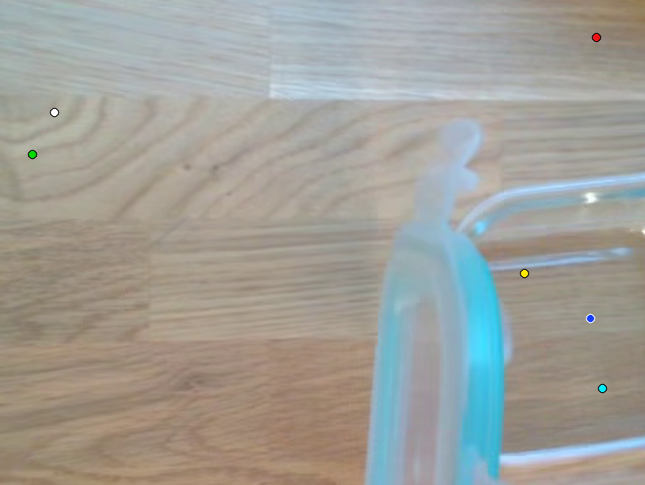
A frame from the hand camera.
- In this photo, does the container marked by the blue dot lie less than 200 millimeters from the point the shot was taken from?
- No.
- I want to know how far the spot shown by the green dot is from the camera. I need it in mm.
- I'd say 322 millimeters.
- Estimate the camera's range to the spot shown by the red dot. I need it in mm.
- Roughly 350 millimeters from the viewpoint.
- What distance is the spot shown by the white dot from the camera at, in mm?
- I'd estimate 324 millimeters.
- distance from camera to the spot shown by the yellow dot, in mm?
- Its depth is about 342 millimeters.
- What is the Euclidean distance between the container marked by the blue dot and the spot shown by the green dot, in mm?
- Somewhere around 245 millimeters.
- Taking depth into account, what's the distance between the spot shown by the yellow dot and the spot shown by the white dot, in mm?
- ~208 millimeters
